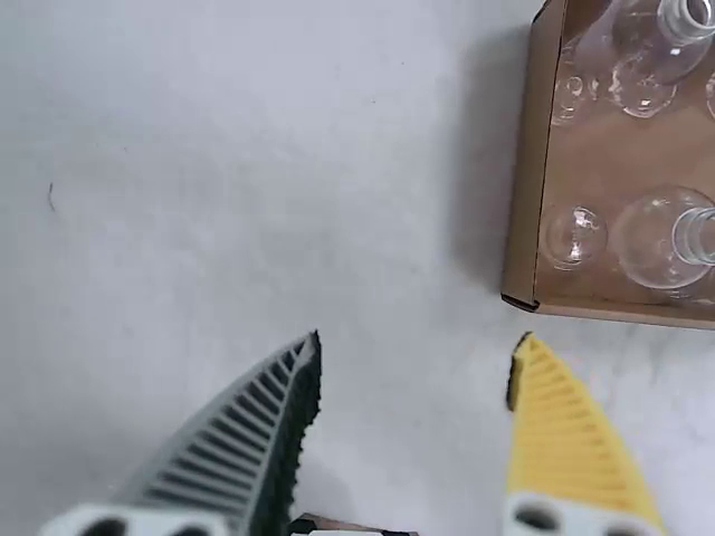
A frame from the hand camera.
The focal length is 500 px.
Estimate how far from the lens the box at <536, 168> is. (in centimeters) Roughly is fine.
around 25 centimeters
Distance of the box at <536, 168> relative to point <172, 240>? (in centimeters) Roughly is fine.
around 19 centimeters
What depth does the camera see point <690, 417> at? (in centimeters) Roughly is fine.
around 29 centimeters
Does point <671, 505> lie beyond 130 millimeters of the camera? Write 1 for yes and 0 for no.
1
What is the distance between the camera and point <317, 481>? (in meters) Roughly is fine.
around 0.28 meters
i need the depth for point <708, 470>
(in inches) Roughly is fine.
around 11 inches
